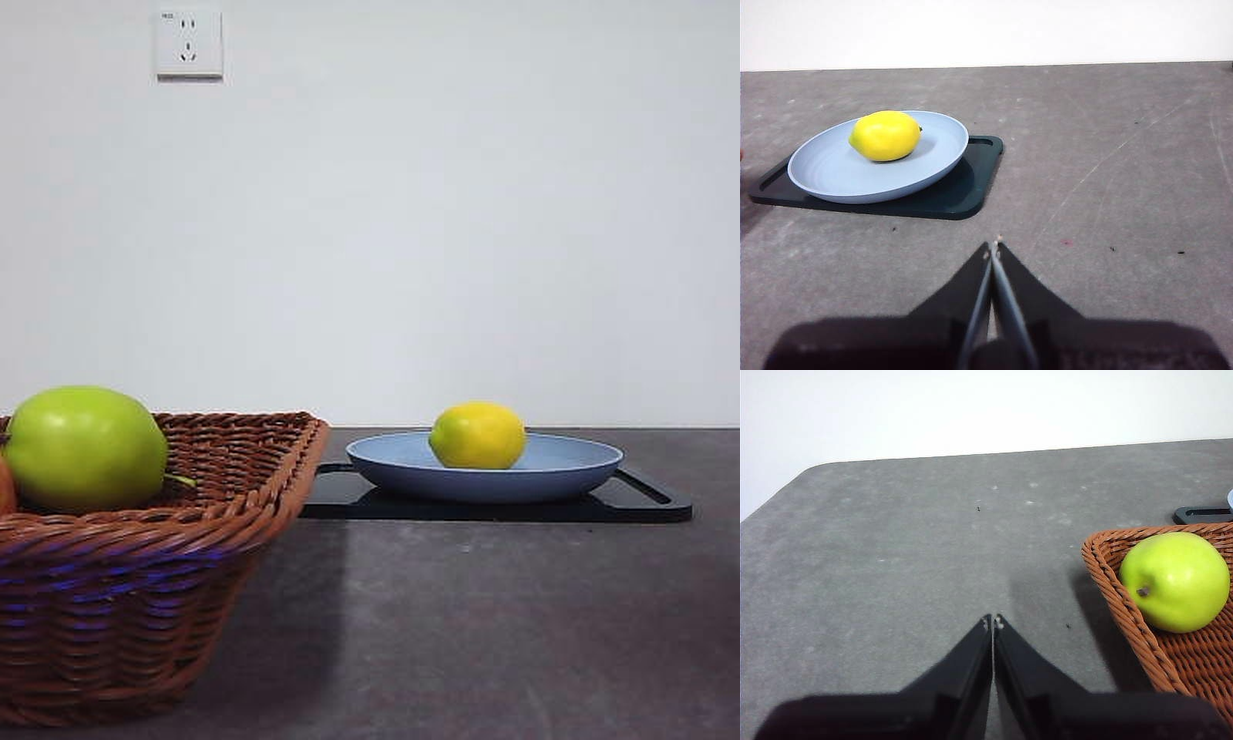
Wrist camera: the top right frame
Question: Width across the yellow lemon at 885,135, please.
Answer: 0.077 metres

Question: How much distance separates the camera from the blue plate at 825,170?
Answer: 0.401 metres

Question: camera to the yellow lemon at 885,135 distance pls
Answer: 0.381 metres

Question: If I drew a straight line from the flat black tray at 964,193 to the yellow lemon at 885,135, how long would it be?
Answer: 0.113 metres

